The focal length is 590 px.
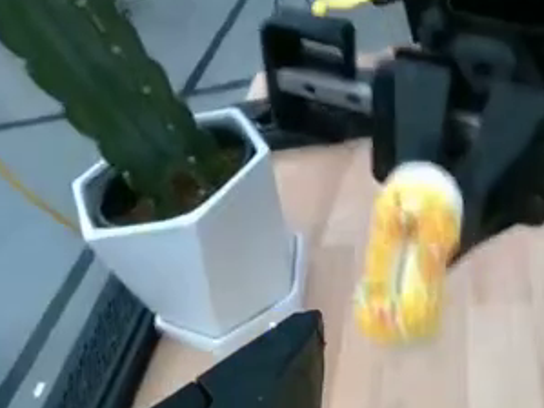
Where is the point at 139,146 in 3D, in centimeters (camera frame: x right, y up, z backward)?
(-7.9, 3.5, -39.0)

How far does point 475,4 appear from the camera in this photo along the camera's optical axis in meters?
0.206

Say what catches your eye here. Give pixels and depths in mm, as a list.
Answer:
- yellow-iced donut (410, 255): 157 mm

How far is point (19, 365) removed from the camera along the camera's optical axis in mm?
1831

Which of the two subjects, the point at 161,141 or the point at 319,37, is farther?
the point at 161,141

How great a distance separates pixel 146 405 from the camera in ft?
1.501

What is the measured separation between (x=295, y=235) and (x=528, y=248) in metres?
0.191

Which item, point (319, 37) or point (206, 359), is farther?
point (206, 359)

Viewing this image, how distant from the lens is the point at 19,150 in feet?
9.579

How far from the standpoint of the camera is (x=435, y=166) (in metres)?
0.194

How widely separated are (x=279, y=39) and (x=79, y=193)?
230mm

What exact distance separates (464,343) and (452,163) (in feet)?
0.696

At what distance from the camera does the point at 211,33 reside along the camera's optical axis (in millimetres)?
3293

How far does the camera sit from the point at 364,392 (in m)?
0.393

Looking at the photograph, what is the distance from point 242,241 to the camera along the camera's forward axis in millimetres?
405

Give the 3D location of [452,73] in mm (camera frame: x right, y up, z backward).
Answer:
(65, 47, -207)

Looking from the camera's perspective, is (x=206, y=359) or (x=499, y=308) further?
(x=206, y=359)

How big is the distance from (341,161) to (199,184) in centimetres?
22.0
